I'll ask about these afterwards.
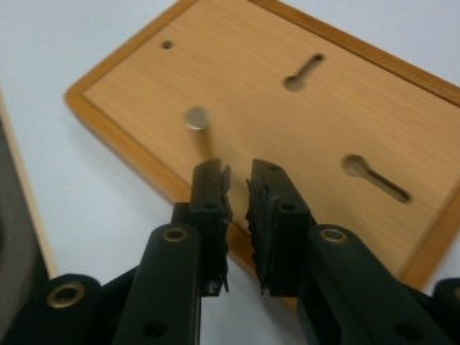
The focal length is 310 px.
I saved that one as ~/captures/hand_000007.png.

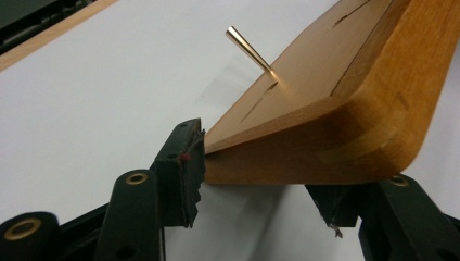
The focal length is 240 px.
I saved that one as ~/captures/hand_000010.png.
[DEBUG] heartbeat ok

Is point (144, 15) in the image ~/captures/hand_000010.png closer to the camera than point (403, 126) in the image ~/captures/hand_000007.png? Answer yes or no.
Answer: no
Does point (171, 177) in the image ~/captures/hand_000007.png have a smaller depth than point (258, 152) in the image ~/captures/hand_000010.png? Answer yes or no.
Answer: no
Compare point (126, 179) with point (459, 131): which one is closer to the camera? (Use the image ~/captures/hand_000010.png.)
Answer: point (126, 179)
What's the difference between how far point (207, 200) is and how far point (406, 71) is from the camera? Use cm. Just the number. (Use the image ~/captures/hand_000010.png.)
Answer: 9.2
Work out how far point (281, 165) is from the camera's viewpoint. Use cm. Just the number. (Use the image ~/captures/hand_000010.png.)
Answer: 6.9
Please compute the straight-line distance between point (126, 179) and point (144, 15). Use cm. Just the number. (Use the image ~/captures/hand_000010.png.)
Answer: 29.2
